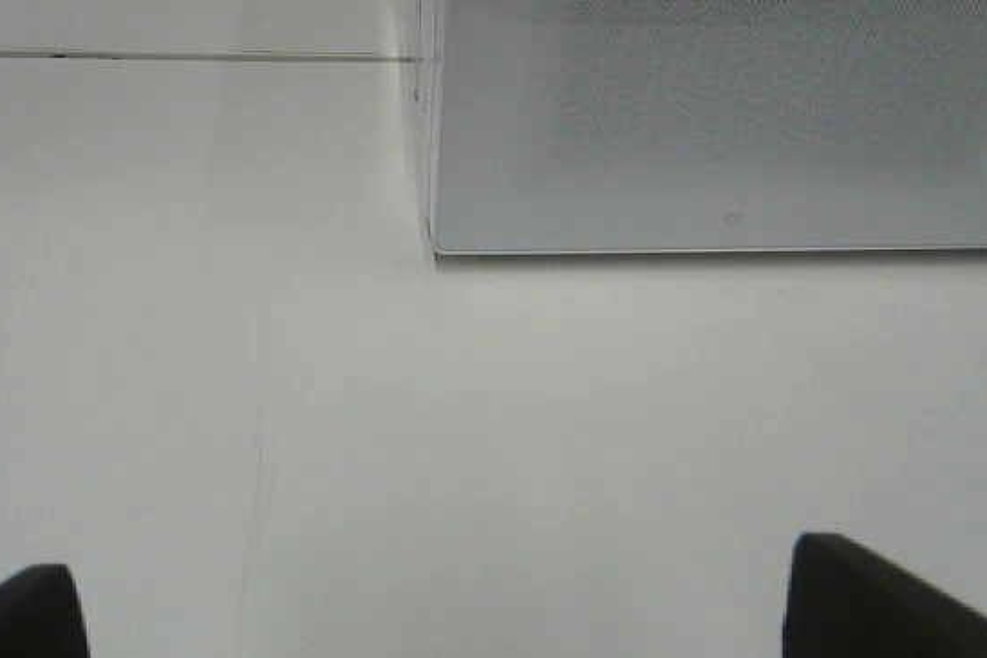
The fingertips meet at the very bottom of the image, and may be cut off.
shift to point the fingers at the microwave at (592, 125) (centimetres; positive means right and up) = 8.7, 3.7
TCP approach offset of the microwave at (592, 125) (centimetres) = 39.8
